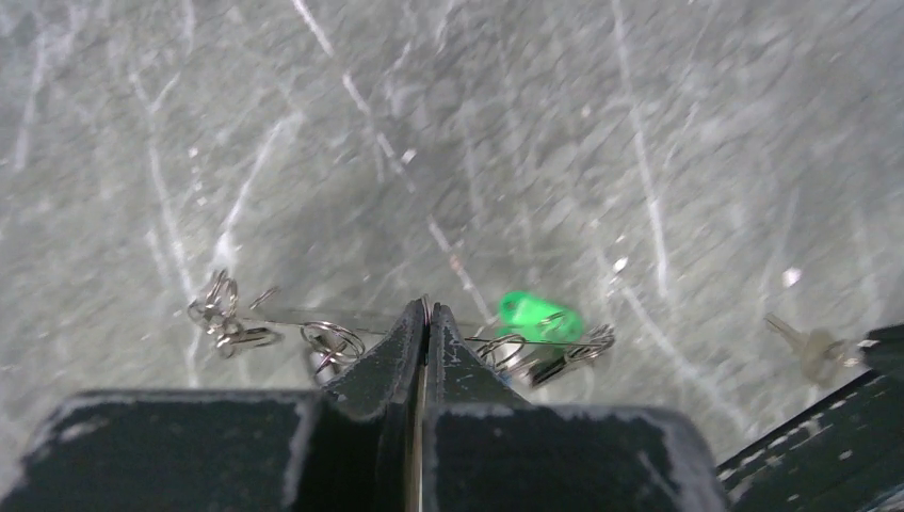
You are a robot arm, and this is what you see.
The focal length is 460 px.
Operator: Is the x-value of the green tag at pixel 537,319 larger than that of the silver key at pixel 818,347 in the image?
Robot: no
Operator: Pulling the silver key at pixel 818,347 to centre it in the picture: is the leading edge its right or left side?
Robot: left
